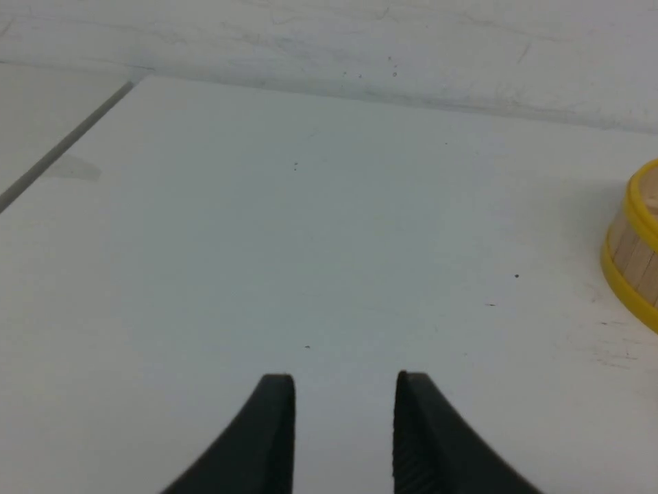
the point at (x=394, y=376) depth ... 38.4 cm
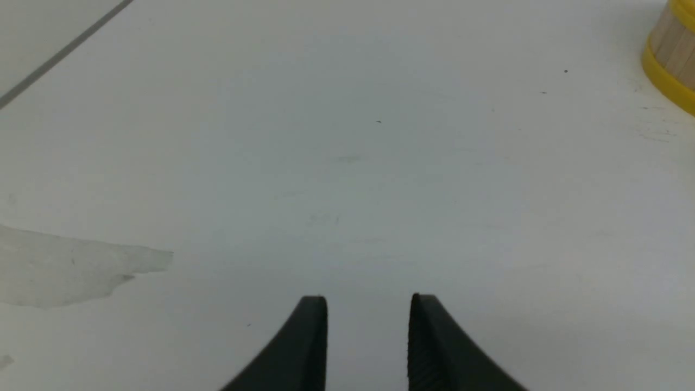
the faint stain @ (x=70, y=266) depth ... 25.2 cm
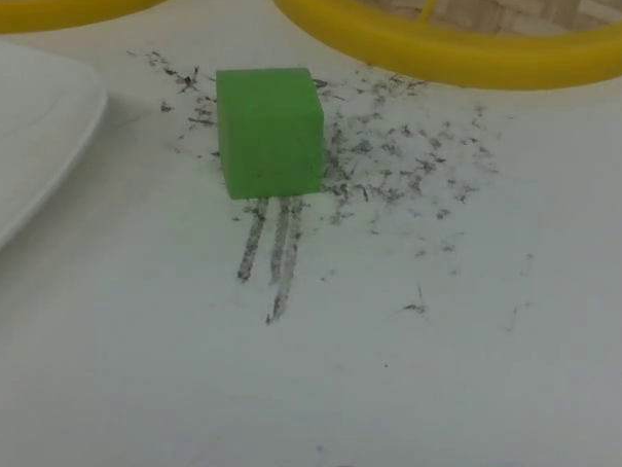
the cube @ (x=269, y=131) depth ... 33.5 cm
